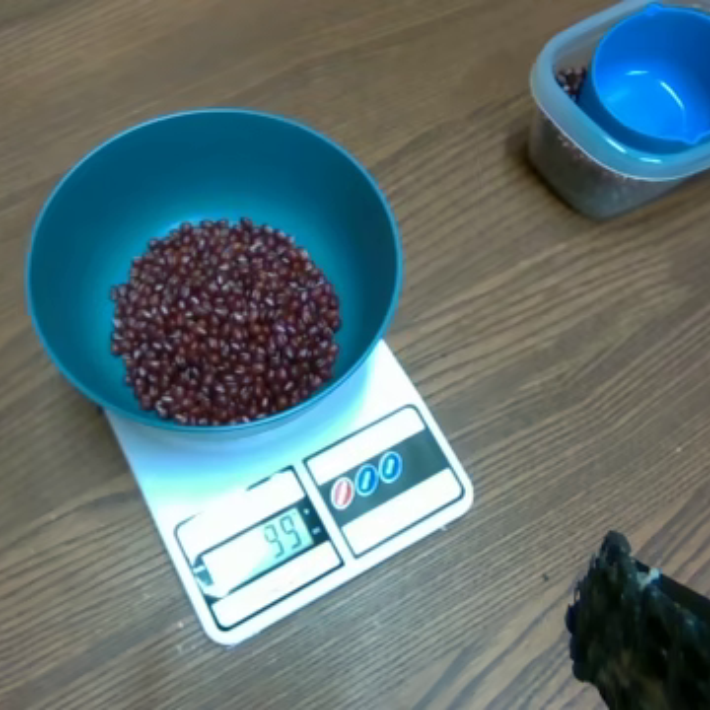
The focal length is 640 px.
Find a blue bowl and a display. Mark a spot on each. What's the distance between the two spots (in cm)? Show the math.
Blue bowl: at (215, 164), depth ~ 34.7 cm
Display: at (273, 541), depth ~ 32.0 cm
Gap across the image ~ 19.9 cm
Depth gap = 34.7 - 32.0 = 2.7 cm
Straight-line distance = sqrt(gap across the image**2 + depth gap**2) = sqrt(19.9**2 + 2.7**2) = 20.1 cm
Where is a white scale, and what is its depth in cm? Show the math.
Pixel: (290, 503)
Opposite edges: (160, 535), (426, 409)
Span in the image = sqrt((426 - 160)**2 + (535 - 409)**2) = 294 px
Physical span ~ 15.3 cm
Distance = focal length * physical span / span in the image = 640 * 15.3 / 294 = 33.3 cm
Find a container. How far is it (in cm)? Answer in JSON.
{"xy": [606, 176], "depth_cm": 37.5}
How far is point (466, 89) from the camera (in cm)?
47.1
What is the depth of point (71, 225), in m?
0.314
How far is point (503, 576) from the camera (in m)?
0.331
